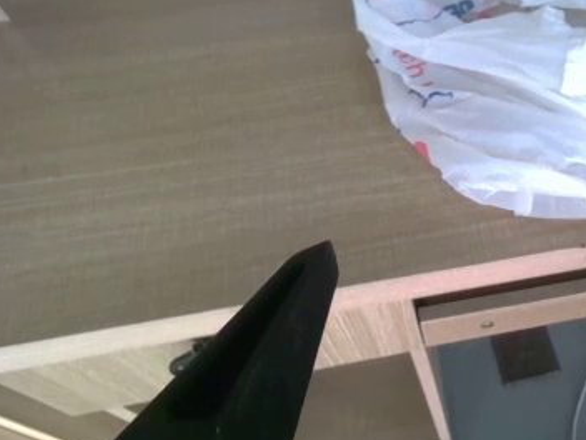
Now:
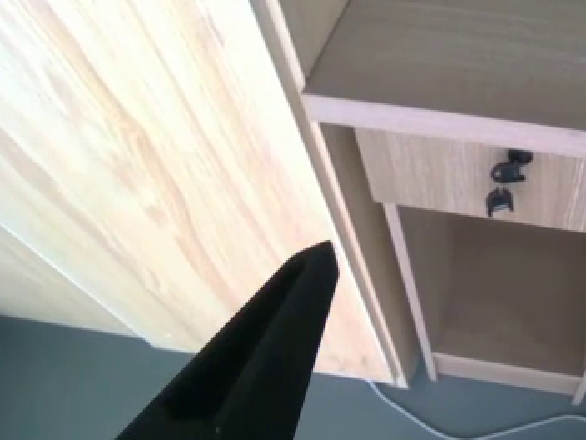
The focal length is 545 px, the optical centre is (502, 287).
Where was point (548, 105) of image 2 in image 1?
[200, 281]
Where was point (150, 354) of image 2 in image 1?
out of view
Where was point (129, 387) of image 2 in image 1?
out of view
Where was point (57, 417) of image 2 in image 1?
out of view
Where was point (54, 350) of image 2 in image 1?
out of view
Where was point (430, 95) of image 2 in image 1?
[41, 317]
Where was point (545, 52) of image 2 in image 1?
[190, 205]
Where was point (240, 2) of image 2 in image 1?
out of view
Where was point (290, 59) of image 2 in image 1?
out of view
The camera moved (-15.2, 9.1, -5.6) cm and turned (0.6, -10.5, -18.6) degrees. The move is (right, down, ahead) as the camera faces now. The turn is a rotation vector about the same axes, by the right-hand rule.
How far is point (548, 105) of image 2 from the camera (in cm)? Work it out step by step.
Match in image 1: (200, 281)
Lens distortion: small
Without the rotation = (200, 281) rotated by (-0.6, 10.5, 18.6) degrees = (333, 214)
Parallax in x = 333 − 548 = -215 px
Pixels from centre = 333 − 502 = -169 px
Depth = (focal length × move right − pixels from centre × move ahead) ÷ parallax = (545 × (-15.2) − (-169) × (-5.6)) ÷ (-215) = (-8284 − 946.4) ÷ (-215) = -9230.4 ÷ (-215) = 42.9 cm
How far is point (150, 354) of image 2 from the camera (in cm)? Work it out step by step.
Match in image 1: out of view, so can't triangulate
Depth ≈ 107.8 cm
